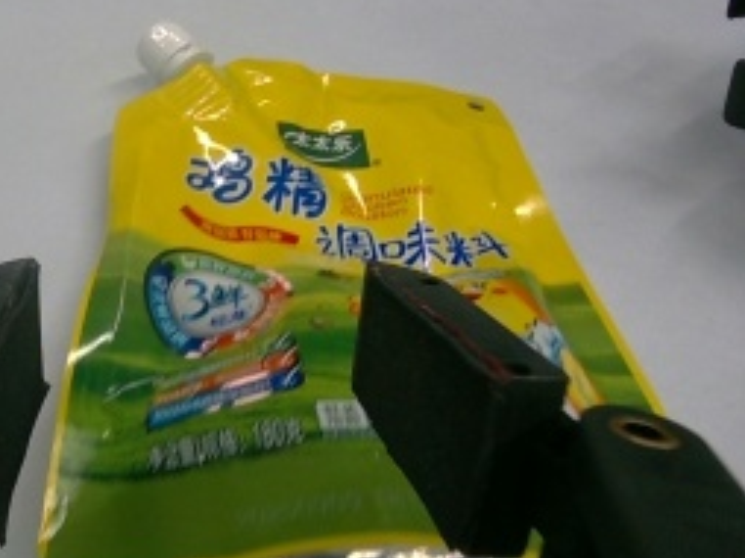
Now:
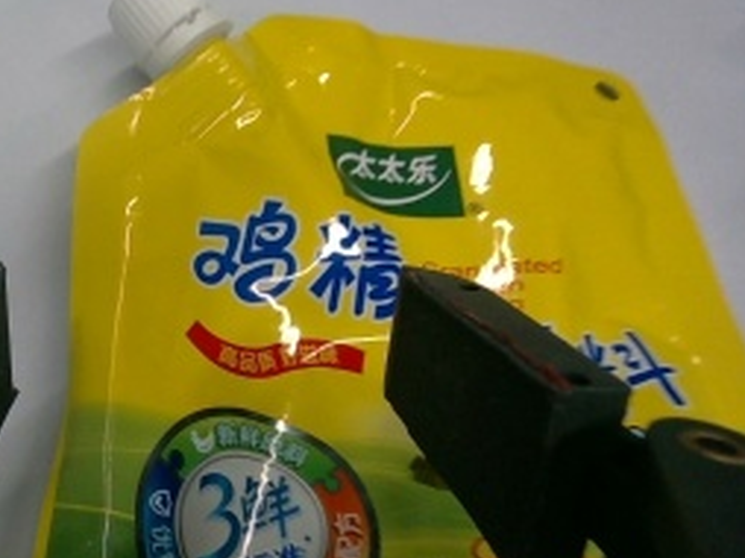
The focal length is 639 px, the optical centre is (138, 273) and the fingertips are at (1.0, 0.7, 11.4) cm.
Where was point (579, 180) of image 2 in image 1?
[451, 150]
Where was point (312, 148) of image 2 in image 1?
[266, 127]
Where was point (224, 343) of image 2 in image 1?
[204, 220]
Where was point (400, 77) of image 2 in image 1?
[329, 93]
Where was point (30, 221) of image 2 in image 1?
[83, 167]
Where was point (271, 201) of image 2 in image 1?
[236, 149]
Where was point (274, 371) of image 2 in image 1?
[236, 239]
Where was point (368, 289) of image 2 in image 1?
[300, 200]
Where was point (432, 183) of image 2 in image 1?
[349, 150]
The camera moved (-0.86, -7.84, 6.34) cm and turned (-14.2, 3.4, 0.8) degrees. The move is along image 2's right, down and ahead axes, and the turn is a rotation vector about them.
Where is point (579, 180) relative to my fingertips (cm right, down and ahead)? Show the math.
In image 1: (451, 150)
Lens distortion: small
Without the rotation = (451, 150) rotated by (14.2, -3.4, -0.8) degrees = (426, -25)
Parallax in y = -25 - 180 = -205 px
Pixels from centre = -25 - 273 = -298 px
Depth = (focal length * move down - pixels from centre * move ahead) / parallax = (639 * (-7.84) - (-298) * 6.34) / (-205) = (-5009.76 - (-1889.32)) / (-205) = -3120.44 / (-205) = 15.2 cm
Right of the camera = (x - centre x) * depth / focal length = (579 - 138) * 15.2 / 639 = 10.5 cm
Down from the camera = (y - centre y) * depth / focal length = (180 - 273) * 15.2 / 639 = -2.2 cm
From the fingertips = (right, down, depth) - fingertips = (10.5, -2.2, 15.2) - (1.0, 0.7, 11.4) = (9.5, -2.9, 3.8) cm
Is that point where the fingertips would close? no
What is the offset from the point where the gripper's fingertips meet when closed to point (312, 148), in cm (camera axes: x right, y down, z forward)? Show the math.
In image 1: (266, 127)
Lens distortion: small
Without the rotation = (266, 127) rotated by (14.2, -3.4, -0.8) degrees = (234, -53)
Parallax in y = -53 - 148 = -201 px
Pixels from centre = -53 - 273 = -326 px
Depth = (focal length * move down - pixels from centre * move ahead) / parallax = (639 * (-7.84) - (-326) * 6.34) / (-201) = (-5009.76 - (-2066.84)) / (-201) = -2942.92 / (-201) = 14.6 cm
Right of the camera = (x - centre x) * depth / focal length = (312 - 138) * 14.6 / 639 = 4.0 cm
Down from the camera = (y - centre y) * depth / focal length = (148 - 273) * 14.6 / 639 = -2.9 cm
From the fingertips = (right, down, depth) - fingertips = (4.0, -2.9, 14.6) - (1.0, 0.7, 11.4) = (3.0, -3.6, 3.2) cm
Is that point where the fingertips would close? no
